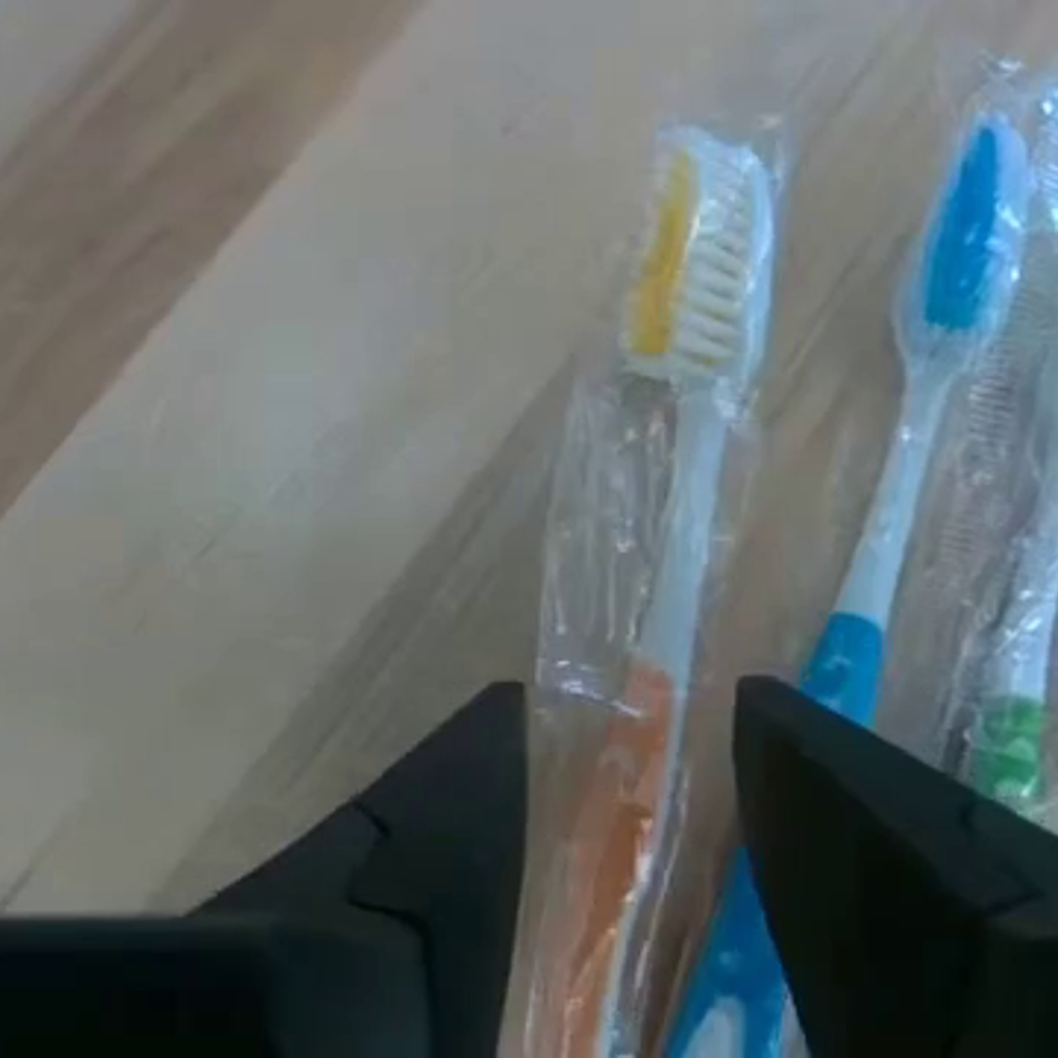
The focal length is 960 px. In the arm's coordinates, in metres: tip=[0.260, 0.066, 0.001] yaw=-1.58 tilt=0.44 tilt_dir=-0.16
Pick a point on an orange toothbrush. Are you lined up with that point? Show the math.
Orange toothbrush: pixel (683, 559)
Spot straight below the gripper: (625, 695)
Error right in the picture ≈ 0.008 m
Error up in the picture ≈ 0.017 m
Picture right, in the arm's axes = (cos(yaw), sin(yaw)) = (cos(-1.58), sin(-1.58)) = (-0.009, -1.000)
Picture up, in the arm's axes = (-sin(yaw), cos(yaw)) = (1.000, -0.009)
Move = error right × picture right + error up × picture up = 0.008 × (-0.009, -1.000) + 0.017 × (1.000, -0.009) = (0.017, -0.008) m
New position = tip + move = (0.260, 0.066) + (0.017, -0.008) = (0.277, 0.058) m
Length of the move = √(0.017² + (-0.008)²) = 0.019 m
Lined up (within 0.02 m)? 0.019 < 0.02, so yes
